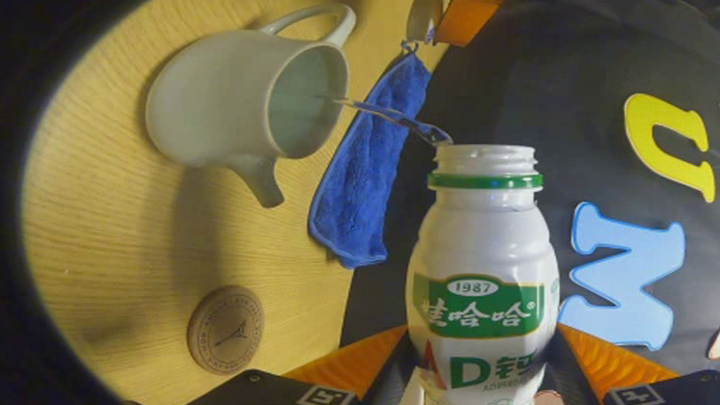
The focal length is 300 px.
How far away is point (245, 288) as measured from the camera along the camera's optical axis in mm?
212

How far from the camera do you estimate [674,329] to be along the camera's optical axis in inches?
11.54

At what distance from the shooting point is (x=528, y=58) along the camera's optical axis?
508mm

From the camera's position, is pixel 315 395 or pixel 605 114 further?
pixel 605 114

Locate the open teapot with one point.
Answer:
[233, 105]

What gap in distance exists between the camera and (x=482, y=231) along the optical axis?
3.53 inches

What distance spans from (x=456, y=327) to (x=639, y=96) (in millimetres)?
756

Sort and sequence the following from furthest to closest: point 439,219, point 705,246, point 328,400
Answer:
point 705,246 → point 439,219 → point 328,400

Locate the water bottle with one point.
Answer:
[484, 288]

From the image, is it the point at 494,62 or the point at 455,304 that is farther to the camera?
the point at 494,62

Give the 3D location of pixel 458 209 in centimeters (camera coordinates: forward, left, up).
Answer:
(9.6, -3.3, -0.3)

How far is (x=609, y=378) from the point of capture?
5.2cm

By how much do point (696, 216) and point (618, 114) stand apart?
13.90 inches

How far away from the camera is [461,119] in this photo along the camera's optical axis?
540 mm

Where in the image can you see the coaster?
[225, 329]

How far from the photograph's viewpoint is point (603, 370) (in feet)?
0.19

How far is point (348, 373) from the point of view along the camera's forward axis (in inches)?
3.67

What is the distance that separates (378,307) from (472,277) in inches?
17.58

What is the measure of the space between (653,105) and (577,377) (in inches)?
30.09

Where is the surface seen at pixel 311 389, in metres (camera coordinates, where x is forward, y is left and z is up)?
(0.075, 0.023, -0.065)
